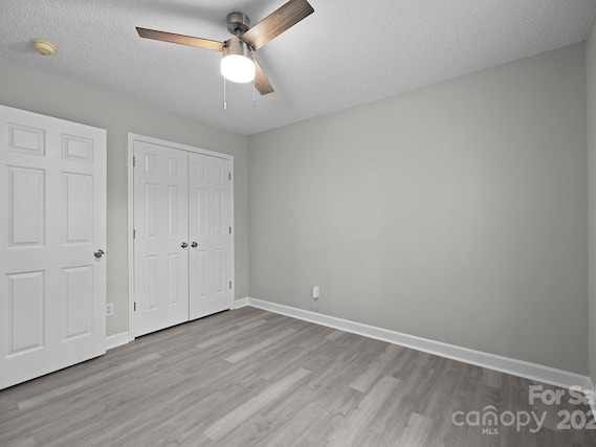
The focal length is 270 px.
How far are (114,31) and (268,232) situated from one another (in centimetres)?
268

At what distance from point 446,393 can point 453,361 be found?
524mm

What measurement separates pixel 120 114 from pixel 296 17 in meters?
2.37

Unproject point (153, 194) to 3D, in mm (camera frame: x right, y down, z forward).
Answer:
(-1662, -337, 3138)

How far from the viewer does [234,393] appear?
2.03 meters

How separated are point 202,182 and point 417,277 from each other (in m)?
2.84

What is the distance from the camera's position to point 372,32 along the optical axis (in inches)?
73.6

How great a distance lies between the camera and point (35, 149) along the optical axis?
2252 mm

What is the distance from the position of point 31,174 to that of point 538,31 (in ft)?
13.0

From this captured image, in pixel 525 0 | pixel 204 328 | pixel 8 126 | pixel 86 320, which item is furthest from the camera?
pixel 204 328

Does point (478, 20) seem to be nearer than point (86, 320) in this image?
Yes

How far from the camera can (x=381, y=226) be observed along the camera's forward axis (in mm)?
2915

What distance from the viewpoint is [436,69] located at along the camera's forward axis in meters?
2.33

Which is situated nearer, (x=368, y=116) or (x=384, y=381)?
(x=384, y=381)

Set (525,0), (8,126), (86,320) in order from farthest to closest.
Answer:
(86,320) → (8,126) → (525,0)

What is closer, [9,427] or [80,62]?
[9,427]

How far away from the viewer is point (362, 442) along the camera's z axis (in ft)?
5.14

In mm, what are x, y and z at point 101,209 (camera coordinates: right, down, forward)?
(-1897, -130, 2635)

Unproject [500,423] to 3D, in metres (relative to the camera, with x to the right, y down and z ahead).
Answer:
(1.28, 1.27, 1.69)

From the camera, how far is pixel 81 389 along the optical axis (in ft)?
6.84

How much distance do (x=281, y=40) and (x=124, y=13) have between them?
3.28ft

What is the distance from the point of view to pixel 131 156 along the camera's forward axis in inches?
116

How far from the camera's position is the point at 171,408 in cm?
186
